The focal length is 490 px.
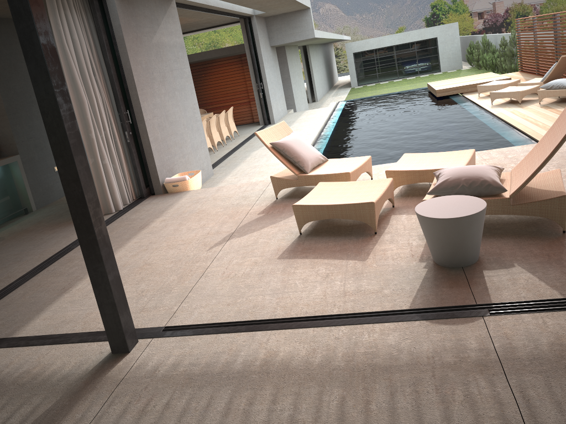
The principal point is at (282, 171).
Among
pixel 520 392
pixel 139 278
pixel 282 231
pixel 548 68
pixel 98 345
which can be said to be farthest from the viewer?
pixel 548 68

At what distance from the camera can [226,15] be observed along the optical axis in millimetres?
12613

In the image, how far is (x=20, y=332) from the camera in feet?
11.9

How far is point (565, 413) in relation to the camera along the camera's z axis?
1.96 m

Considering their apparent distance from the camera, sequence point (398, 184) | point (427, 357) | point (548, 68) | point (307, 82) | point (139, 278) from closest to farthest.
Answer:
point (427, 357) → point (139, 278) → point (398, 184) → point (548, 68) → point (307, 82)

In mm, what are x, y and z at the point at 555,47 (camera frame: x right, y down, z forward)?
(7283, -3296, 13042)

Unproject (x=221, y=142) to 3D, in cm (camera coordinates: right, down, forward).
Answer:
(-154, -72, 1222)

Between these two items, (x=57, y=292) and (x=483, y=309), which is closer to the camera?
(x=483, y=309)

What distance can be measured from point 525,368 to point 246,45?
13425 millimetres

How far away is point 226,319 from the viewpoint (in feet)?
10.6

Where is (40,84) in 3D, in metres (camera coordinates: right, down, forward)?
(-1.32, -0.47, 2.66)

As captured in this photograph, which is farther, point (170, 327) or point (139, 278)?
point (139, 278)

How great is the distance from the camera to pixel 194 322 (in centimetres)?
328

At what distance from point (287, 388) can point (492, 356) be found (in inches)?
39.8

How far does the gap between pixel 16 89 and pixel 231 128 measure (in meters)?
6.28

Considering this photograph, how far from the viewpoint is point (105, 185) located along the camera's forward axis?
643cm

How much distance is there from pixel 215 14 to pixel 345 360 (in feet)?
35.8

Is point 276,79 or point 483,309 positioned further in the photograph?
point 276,79

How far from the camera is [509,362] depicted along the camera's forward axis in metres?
2.30

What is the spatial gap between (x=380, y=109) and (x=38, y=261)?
419 inches

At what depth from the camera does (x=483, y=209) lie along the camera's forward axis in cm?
322

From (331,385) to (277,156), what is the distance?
11.4ft

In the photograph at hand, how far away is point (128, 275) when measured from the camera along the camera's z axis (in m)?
4.31
